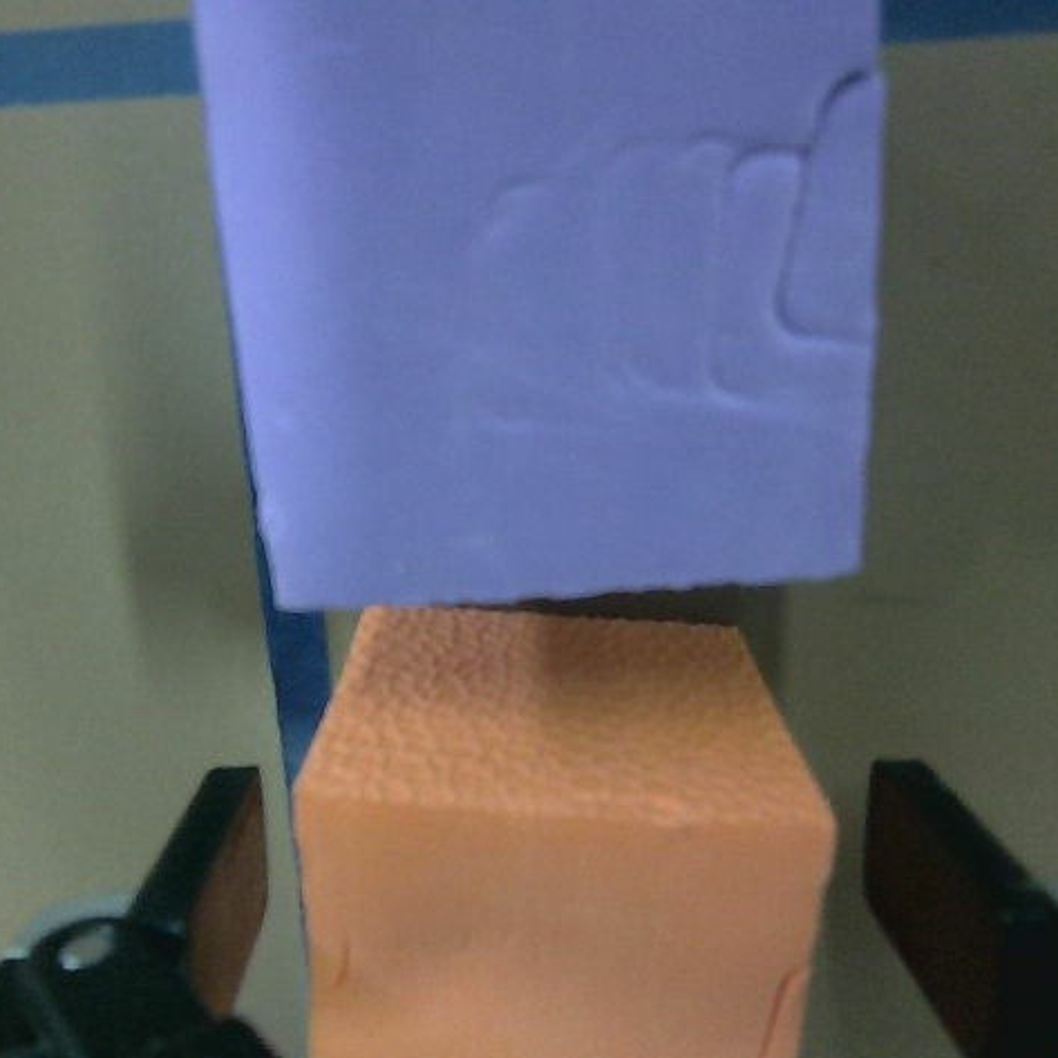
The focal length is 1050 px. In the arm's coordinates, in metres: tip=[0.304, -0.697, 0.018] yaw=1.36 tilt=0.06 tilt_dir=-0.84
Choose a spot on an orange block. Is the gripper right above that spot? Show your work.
Orange block: at (569, 826)
Going straight down, the gripper lands at: (565, 787)
Gap right in the picture ≈ 0.000 m
Gap up in the picture ≈ 0.018 m (measured parallel to the ground, though from here the point appears below the landing spot)
Picture right, in the arm's axes = (cos(yaw), sin(yaw)) = (cos(1.36), sin(1.36)) = (0.209, 0.978)
Picture up, in the arm's axes = (-sin(yaw), cos(yaw)) = (-0.978, 0.209)
Move = gap right × picture right + gap up × picture up = 0.000 × (0.209, 0.978) + 0.018 × (-0.978, 0.209) = (-0.018, 0.004) m
New position = tip + move = (0.304, -0.697) + (-0.018, 0.004) = (0.286, -0.693) m
Distance to move = √((-0.018)² + 0.004²) = 0.018 m
Lined up (within 0.02 m)? 0.018 < 0.02, so yes
